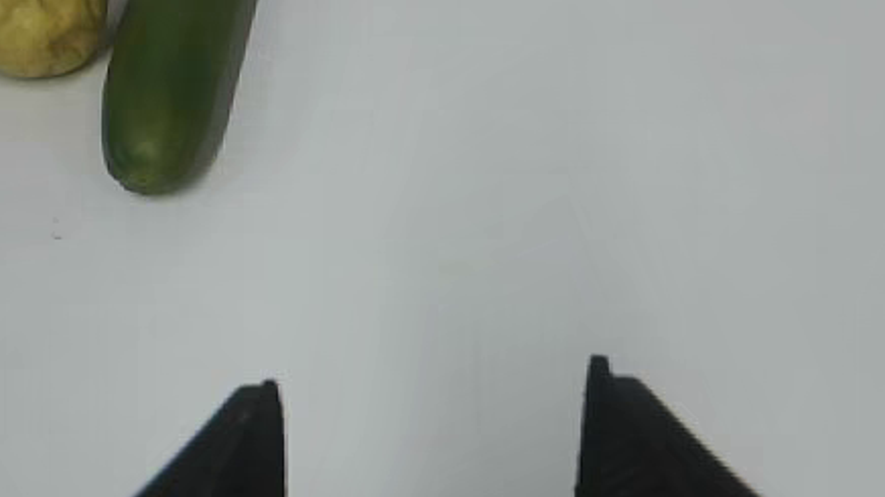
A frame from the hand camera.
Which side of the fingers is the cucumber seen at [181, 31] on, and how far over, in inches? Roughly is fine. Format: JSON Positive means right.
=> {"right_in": -4}
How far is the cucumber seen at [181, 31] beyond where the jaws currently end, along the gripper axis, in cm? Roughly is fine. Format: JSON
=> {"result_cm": 31}
